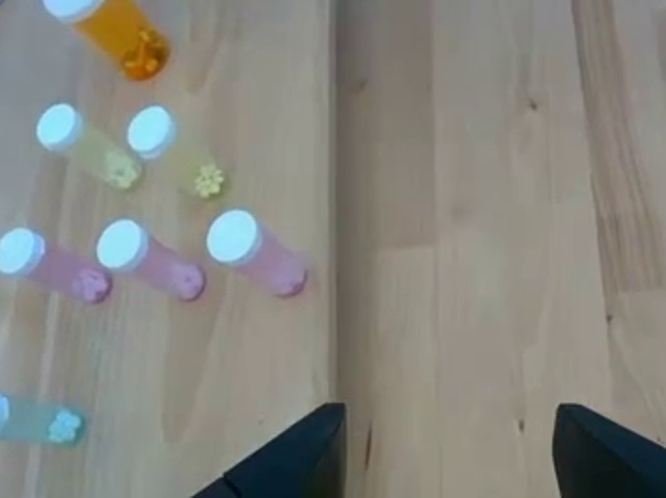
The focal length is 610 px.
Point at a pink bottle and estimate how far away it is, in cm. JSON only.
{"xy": [133, 254], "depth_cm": 30.1}
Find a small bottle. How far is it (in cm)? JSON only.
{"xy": [71, 137], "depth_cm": 33.9}
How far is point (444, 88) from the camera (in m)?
0.399
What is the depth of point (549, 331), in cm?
33.8
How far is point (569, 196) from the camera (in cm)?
35.5
